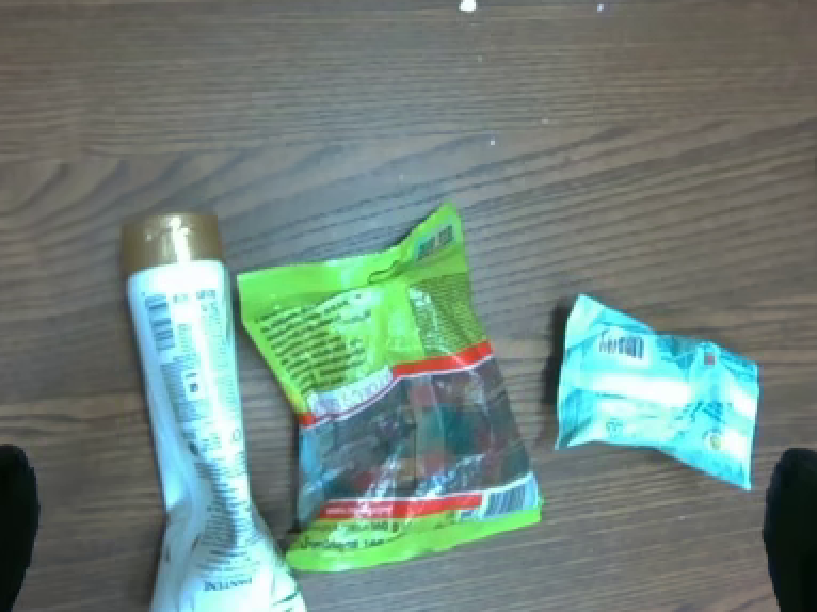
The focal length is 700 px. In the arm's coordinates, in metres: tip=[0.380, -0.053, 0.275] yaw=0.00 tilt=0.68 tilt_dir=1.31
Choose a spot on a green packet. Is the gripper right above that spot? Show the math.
Green packet: at (419, 485)
Spot straight below the gripper: (279, 406)
Error right in the picture ≈ 0.069 m
Error up in the picture ≈ -0.037 m
Picture right, in the arm's axes = (cos(yaw), sin(yaw)) = (cos(0.00), sin(0.00)) = (1.000, 0.000)
Picture up, in the arm's axes = (-sin(yaw), cos(yaw)) = (0.000, 1.000)
Move = error right × picture right + error up × picture up = 0.069 × (1.000, 0.000) + (-0.037) × (0.000, 1.000) = (0.069, -0.037) m
Target = tip + move = (0.380, -0.053) + (0.069, -0.037) = (0.449, -0.090) m
Distance to move = √(0.069² + (-0.037)²) = 0.078 m
Lined up (within 0.02 m)? 0.078 ≥ 0.02, so no
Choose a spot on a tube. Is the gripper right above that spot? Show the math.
Tube: at (225, 578)
Spot straight below the gripper: (279, 406)
Error right in the picture ≈ -0.023 m
Error up in the picture ≈ -0.072 m
Picture right, in the arm's axes = (cos(yaw), sin(yaw)) = (cos(0.00), sin(0.00)) = (1.000, 0.000)
Picture up, in the arm's axes = (-sin(yaw), cos(yaw)) = (0.000, 1.000)
Move = error right × picture right + error up × picture up = -0.023 × (1.000, 0.000) + (-0.072) × (0.000, 1.000) = (-0.023, -0.072) m
Target = tip + move = (0.380, -0.053) + (-0.023, -0.072) = (0.357, -0.125) m
Distance to move = √((-0.023)² + (-0.072)²) = 0.076 m
Lined up (within 0.02 m)? 0.076 ≥ 0.02, so no
